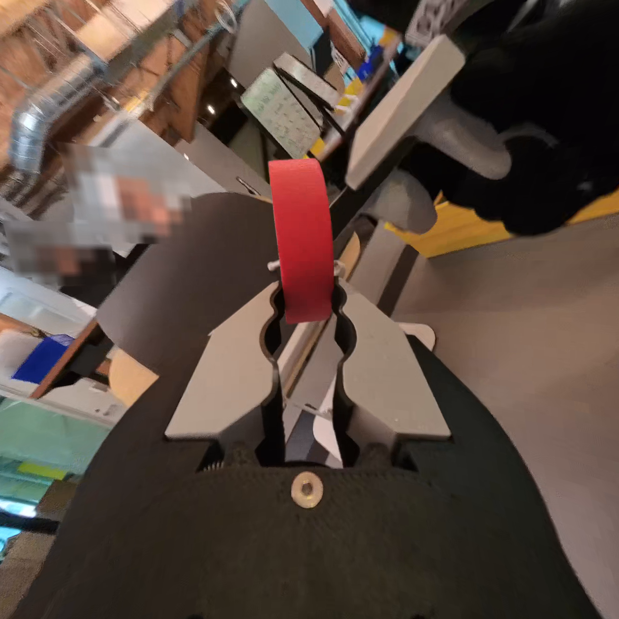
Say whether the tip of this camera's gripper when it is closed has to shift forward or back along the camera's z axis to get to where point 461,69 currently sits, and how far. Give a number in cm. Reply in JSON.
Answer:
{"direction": "back", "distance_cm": 5.3}

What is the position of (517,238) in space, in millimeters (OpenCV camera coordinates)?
(277, -94, 346)

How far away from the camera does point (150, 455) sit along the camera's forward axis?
58 mm

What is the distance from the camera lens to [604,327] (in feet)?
0.757

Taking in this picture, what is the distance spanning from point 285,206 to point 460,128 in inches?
3.13

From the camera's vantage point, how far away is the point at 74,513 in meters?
0.049

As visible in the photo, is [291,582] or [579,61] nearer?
[291,582]

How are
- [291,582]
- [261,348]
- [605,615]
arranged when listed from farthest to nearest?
[605,615] → [261,348] → [291,582]

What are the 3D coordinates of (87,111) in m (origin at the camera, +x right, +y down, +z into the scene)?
(-2.715, -2.431, 3.181)

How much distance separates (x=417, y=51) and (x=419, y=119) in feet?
13.030

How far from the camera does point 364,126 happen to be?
0.108 m

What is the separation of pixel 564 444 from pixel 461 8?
0.292 metres

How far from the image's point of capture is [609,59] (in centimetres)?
9.9

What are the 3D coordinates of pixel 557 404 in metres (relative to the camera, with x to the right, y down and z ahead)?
(0.218, 0.083, 0.228)

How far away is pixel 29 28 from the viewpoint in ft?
8.133

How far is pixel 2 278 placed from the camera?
2.778m

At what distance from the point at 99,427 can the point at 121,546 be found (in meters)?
5.434

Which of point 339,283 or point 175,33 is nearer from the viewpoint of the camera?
point 339,283

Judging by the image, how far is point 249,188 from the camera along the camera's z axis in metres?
2.899

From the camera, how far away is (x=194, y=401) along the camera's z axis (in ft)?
0.231

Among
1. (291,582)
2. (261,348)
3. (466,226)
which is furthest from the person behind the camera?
(466,226)

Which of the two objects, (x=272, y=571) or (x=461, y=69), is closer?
(x=272, y=571)

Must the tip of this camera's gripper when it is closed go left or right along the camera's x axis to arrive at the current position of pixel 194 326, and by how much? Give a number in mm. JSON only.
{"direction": "left", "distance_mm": 152}

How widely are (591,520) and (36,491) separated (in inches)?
223.78

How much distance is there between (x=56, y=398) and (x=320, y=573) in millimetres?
4284

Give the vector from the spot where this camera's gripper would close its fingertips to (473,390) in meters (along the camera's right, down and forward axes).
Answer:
(0.181, 0.105, 0.135)

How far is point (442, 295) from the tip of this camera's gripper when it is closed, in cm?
31.5
